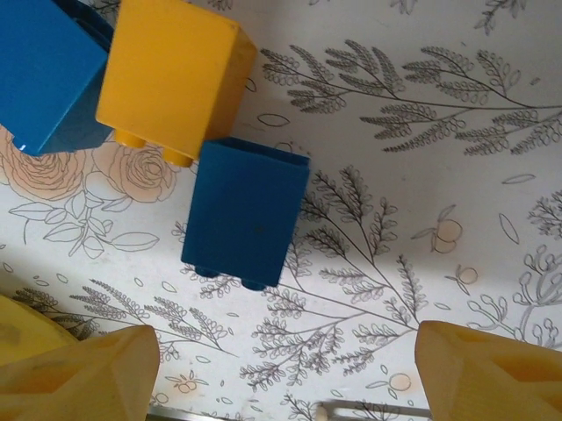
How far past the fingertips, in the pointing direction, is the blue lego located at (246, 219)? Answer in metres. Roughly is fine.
0.02 m
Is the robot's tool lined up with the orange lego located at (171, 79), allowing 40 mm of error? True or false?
False
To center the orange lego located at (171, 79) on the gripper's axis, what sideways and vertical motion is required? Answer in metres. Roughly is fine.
Left 0.03 m and up 0.06 m
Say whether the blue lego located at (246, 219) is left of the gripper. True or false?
True
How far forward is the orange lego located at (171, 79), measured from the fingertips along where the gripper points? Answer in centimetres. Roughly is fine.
3 cm
